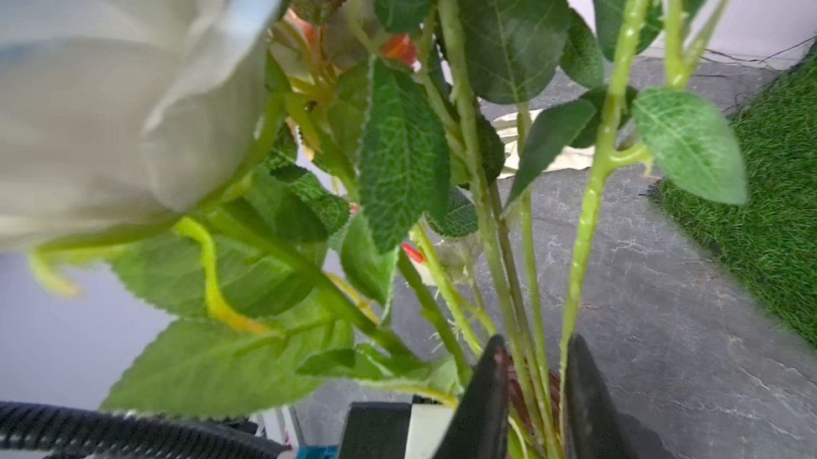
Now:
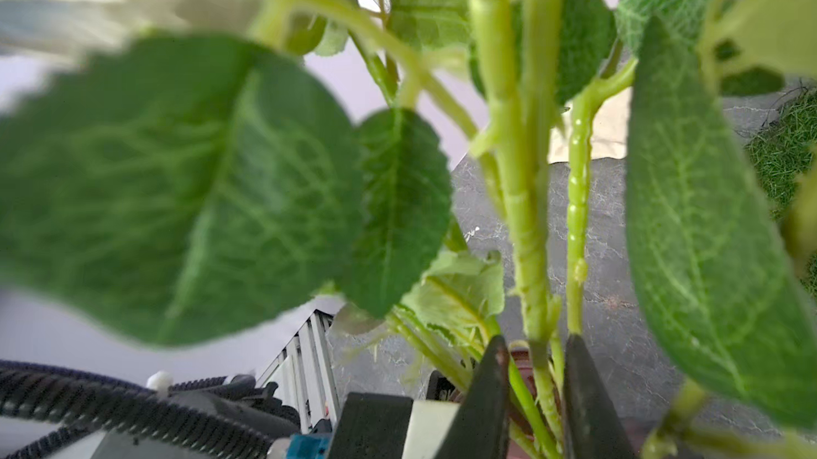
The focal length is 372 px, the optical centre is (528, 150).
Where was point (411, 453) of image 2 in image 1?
[413, 451]
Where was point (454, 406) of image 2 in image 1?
[450, 410]
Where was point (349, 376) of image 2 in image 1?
[313, 398]
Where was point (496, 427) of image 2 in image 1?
on the gripper
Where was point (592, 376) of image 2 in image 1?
on the gripper
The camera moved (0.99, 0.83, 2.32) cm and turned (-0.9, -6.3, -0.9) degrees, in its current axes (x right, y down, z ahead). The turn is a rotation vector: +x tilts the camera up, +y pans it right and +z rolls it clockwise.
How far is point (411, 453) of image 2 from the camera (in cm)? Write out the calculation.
Match in image 1: (413, 451)
Lens distortion: small, but non-square pixels can throw off triangulation
Depth ≈ 12.9 cm
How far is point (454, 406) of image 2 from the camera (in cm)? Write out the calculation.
Match in image 1: (450, 410)
Lens distortion: small, but non-square pixels can throw off triangulation
Depth ≈ 14.3 cm
